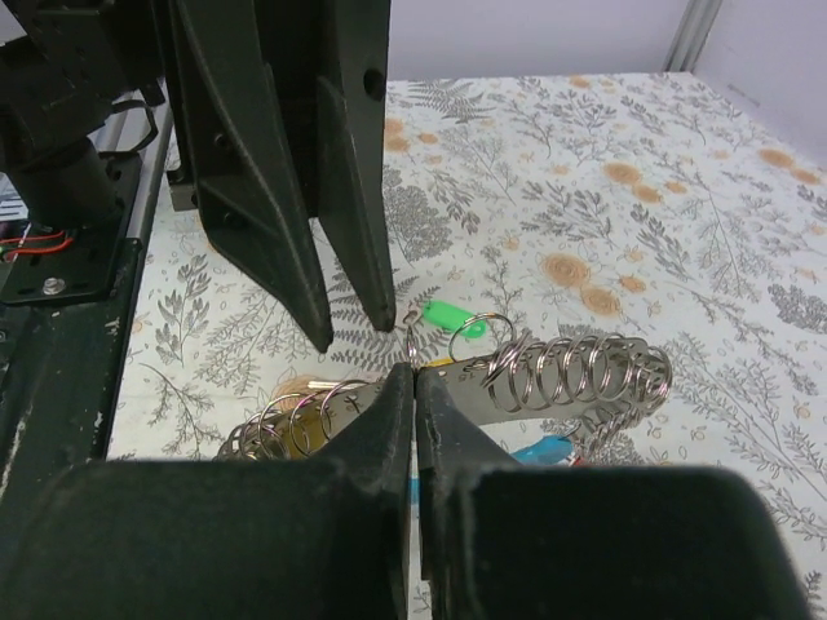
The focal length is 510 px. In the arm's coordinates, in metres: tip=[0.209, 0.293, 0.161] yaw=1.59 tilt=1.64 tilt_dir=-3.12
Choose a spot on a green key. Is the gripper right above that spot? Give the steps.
Green key: at (437, 313)
Where the gripper would land: (401, 558)
Error right in the picture ≈ 0.022 m
Error up in the picture ≈ 0.171 m
Picture right, in the arm's axes = (cos(yaw), sin(yaw)) = (cos(1.59), sin(1.59)) = (-0.019, 1.000)
Picture up, in the arm's axes = (-sin(yaw), cos(yaw)) = (-1.000, -0.019)
Move = error right · picture right + error up · picture up = 0.022 · (-0.019, 1.000) + 0.171 · (-1.000, -0.019) = (-0.171, 0.019) m
Target = tip + move = (0.209, 0.293) + (-0.171, 0.019) = (0.038, 0.312) m
Length of the move = √((-0.171)² + 0.019²) = 0.172 m
Lined up (within 0.02 m)? 0.172 ≥ 0.02, so no
